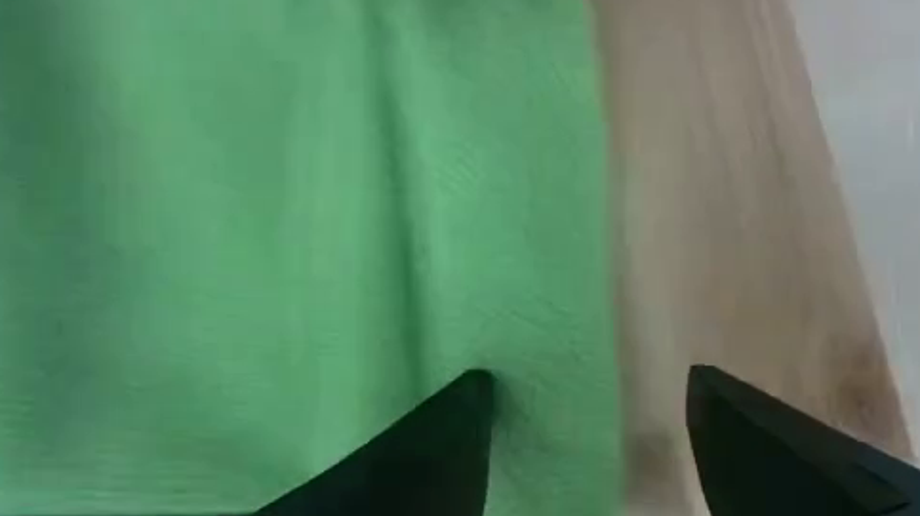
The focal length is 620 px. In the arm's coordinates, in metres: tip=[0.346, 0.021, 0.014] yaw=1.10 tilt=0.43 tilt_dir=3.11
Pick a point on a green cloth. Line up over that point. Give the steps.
Green cloth: at (261, 218)
Where the gripper would land: (592, 386)
Offset right in the picture ~ -0.068 m
Offset up in the picture ~ 0.035 m
Picture right, in the arm's axes = (cos(yaw), sin(yaw)) = (cos(1.10), sin(1.10)) = (0.454, 0.891)
Picture up, in the arm's axes = (-sin(yaw), cos(yaw)) = (-0.891, 0.454)
Move = offset right * picture right + offset up * picture up = -0.068 * (0.454, 0.891) + 0.035 * (-0.891, 0.454) = (-0.062, -0.045) m
New position = tip + move = (0.346, 0.021) + (-0.062, -0.045) = (0.284, -0.024) m
Length of the move = sqrt((-0.062)**2 + (-0.045)**2) = 0.077 m
Lined up already (within 0.02 m)? 0.077 >= 0.02, so no
